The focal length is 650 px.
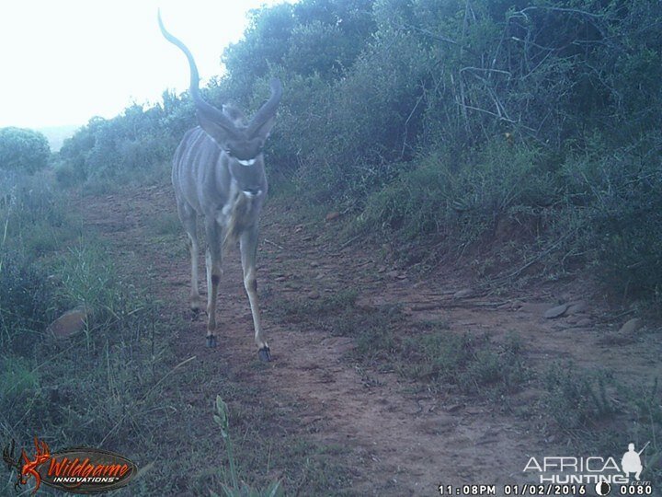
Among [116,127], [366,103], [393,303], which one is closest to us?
[393,303]

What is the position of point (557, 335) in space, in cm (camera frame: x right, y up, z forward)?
(196, -75, 560)

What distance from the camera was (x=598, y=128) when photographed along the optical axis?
8.36 meters

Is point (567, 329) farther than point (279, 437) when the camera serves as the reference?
Yes

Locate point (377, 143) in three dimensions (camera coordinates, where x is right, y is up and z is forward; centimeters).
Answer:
(76, 173, 1063)

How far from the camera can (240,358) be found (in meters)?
5.79

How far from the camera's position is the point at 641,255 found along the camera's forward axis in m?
5.66

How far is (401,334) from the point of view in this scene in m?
5.96

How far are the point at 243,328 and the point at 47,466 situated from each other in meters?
3.12

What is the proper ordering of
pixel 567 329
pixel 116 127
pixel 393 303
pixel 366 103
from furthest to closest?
pixel 116 127, pixel 366 103, pixel 393 303, pixel 567 329

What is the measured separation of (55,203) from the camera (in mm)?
12602

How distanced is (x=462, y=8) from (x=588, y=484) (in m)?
8.09

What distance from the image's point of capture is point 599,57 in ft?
29.1

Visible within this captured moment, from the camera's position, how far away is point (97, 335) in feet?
18.6

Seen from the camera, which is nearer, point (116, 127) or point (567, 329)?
point (567, 329)

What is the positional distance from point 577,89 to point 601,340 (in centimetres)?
484

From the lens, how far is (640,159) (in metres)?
6.61

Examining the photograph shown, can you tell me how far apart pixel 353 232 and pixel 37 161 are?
1502 cm

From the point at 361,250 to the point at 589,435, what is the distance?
18.3ft

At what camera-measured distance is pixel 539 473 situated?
3582 millimetres

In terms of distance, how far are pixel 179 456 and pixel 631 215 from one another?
15.2 ft

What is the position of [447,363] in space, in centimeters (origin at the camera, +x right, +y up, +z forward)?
(91, -90, 508)

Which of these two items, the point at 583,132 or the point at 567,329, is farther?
the point at 583,132
